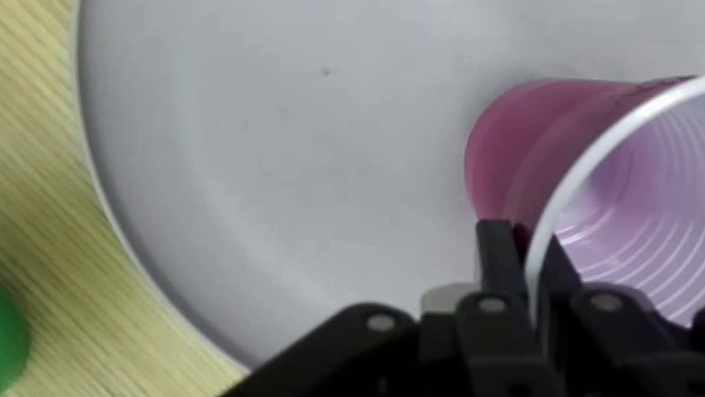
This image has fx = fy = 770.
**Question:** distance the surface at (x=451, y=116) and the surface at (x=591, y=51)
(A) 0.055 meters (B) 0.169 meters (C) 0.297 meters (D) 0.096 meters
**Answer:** A

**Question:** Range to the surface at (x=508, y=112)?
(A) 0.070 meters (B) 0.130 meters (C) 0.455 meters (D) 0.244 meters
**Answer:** D

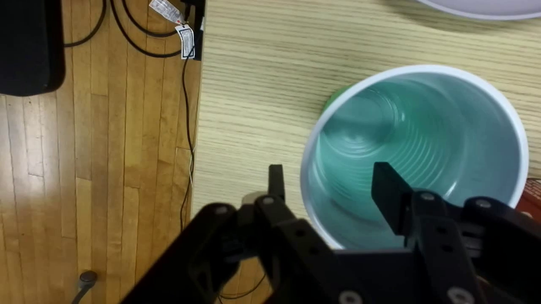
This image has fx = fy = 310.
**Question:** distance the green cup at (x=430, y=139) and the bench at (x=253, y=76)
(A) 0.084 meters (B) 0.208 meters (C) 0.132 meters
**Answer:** C

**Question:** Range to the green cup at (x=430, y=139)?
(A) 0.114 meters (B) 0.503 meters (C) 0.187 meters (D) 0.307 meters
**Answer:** C

